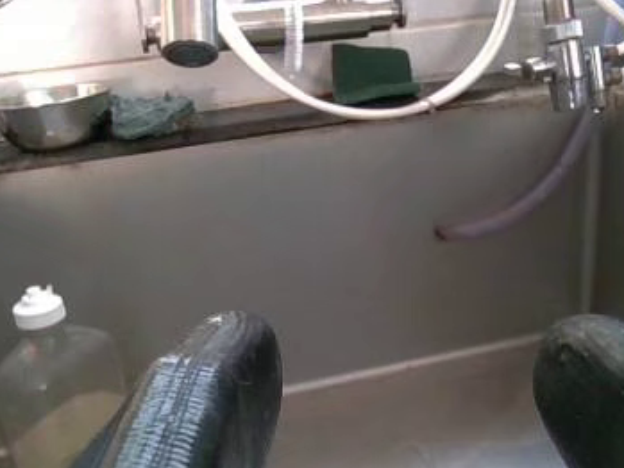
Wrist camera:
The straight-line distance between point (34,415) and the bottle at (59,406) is 1.5 cm.
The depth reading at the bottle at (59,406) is 44.8 cm.
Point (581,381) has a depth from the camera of 8.7 cm.
